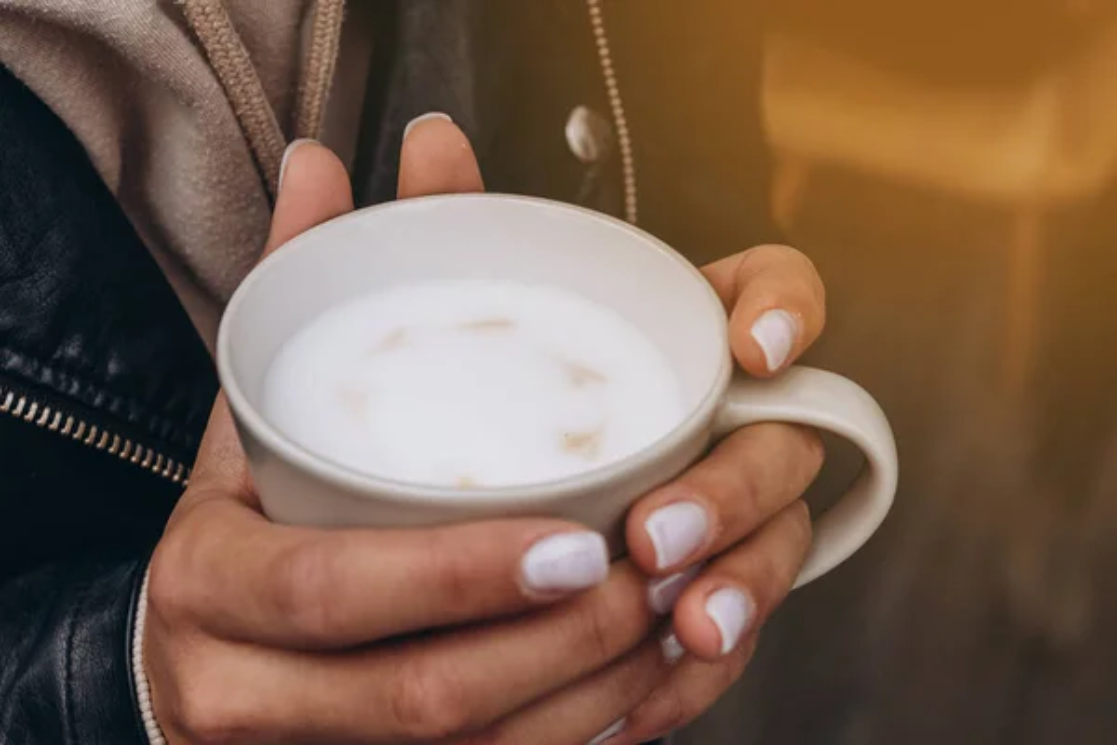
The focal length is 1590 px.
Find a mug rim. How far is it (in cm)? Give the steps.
Location: (462, 494)
Edges: (220, 382), (726, 386)
Apparent size = sqrt((726 - 220)^2 + (386 - 382)^2) = 506 px
True size: about 8.6 cm
Depth = focal length * true size / apparent size = 1590 * 8.6 / 506 = 27.0 cm
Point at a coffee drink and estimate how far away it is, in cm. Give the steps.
Location: (471, 384)
Edges: (267, 384), (680, 392)
Apparent size = sqrt((680 - 267)^2 + (392 - 384)^2) = 413 px
True size: about 8.3 cm
Depth = focal length * true size / apparent size = 1590 * 8.3 / 413 = 32.0 cm
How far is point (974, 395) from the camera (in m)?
0.432
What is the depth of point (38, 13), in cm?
36.5
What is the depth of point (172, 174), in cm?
42.2
